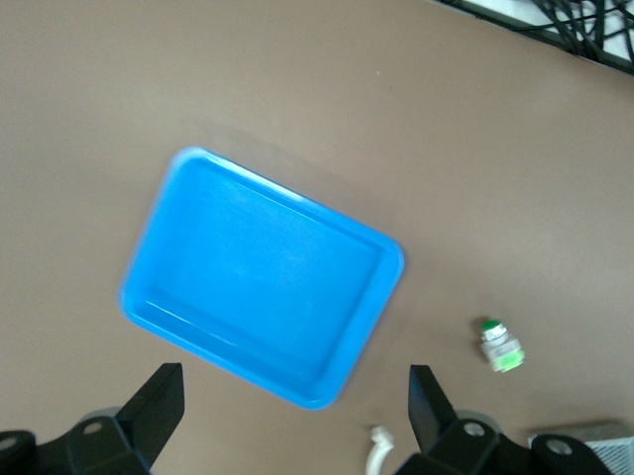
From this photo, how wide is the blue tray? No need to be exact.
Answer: 335 mm
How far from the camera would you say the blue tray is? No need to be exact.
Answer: 542 mm
